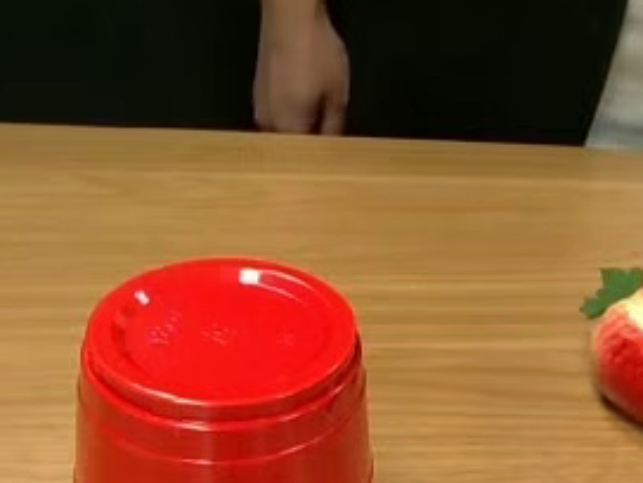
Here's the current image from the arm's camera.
Depth estimate for pixel (537, 136), please. (in centimeters)
Answer: 67.0
Estimate the distance from the camera to pixel (528, 349). (in centimeters)
Answer: 41.1
Would pixel (211, 365) be more than 47 cm from the camera in this shot?
Answer: no
Work out which of pixel (13, 294) and pixel (528, 95) is closer to the camera.
Answer: pixel (13, 294)
From the camera's viewpoint, is pixel (135, 358) closer in than pixel (29, 380)?
Answer: yes
Distance, pixel (528, 349) to pixel (528, 95)? (in centimeters)
Answer: 29.4
